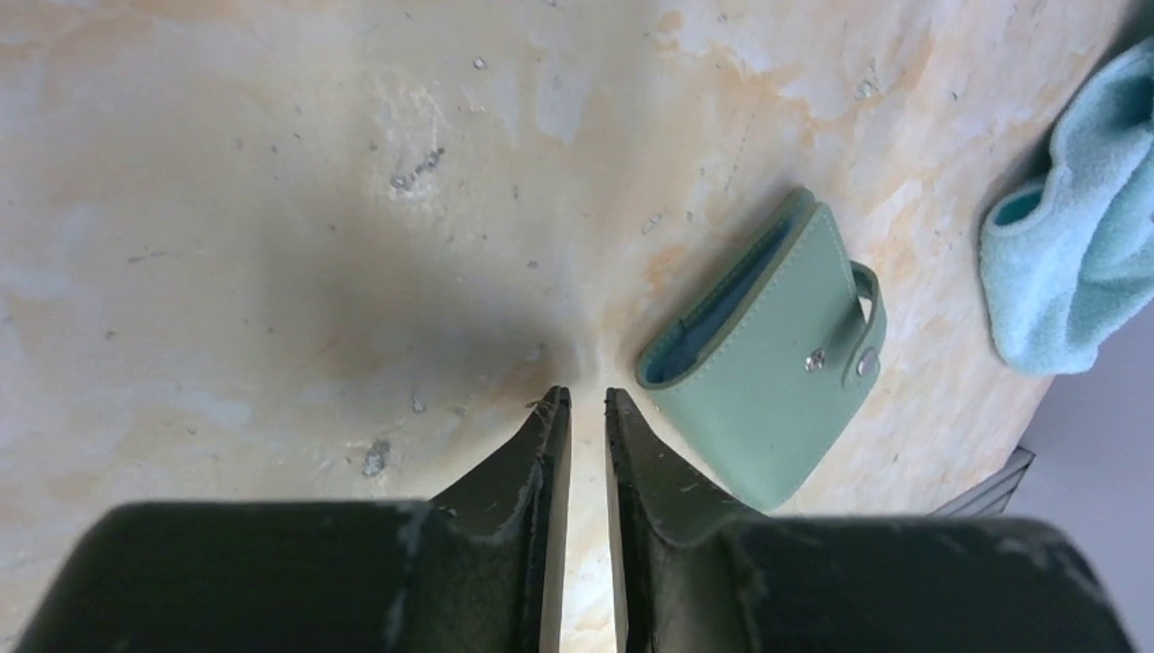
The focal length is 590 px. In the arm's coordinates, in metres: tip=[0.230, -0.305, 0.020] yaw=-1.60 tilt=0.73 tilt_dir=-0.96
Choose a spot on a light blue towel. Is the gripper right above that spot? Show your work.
Light blue towel: at (1067, 231)
Where the gripper would land: (566, 387)
Error right in the picture ≈ 0.271 m
Error up in the picture ≈ 0.002 m
Picture right, in the arm's axes = (cos(yaw), sin(yaw)) = (cos(-1.60), sin(-1.60)) = (-0.029, -1.000)
Picture up, in the arm's axes = (-sin(yaw), cos(yaw)) = (1.000, -0.029)
Move = error right * picture right + error up * picture up = 0.271 * (-0.029, -1.000) + 0.002 * (1.000, -0.029) = (-0.006, -0.271) m
Target = tip + move = (0.230, -0.305) + (-0.006, -0.271) = (0.224, -0.576) m
Distance to move = sqrt((-0.006)^2 + (-0.271)^2) = 0.271 m
Lined up (within 0.02 m)? 0.271 >= 0.02, so no
